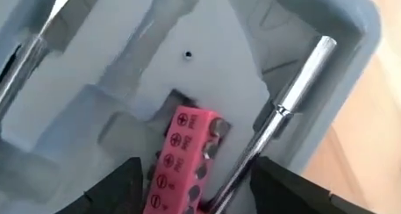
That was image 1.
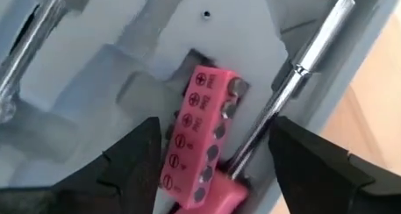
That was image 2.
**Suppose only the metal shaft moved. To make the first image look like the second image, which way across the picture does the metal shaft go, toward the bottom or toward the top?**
toward the top

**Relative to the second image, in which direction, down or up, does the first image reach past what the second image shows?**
up

